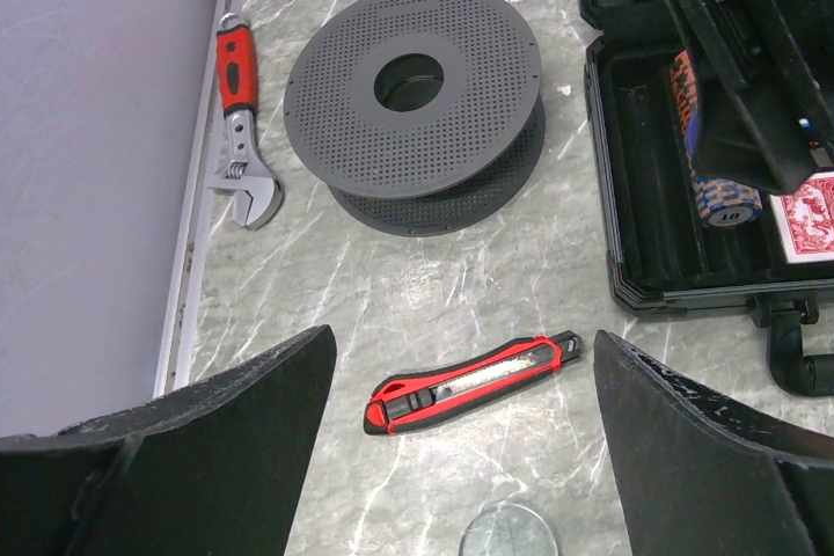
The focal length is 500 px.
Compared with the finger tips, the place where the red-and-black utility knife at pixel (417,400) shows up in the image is lower.
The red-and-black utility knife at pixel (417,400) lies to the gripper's left.
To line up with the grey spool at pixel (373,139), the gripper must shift left.
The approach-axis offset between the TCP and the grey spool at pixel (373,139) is 22.6 cm.
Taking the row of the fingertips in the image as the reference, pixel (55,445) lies below it.
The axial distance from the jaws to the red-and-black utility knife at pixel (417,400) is 7.2 cm.
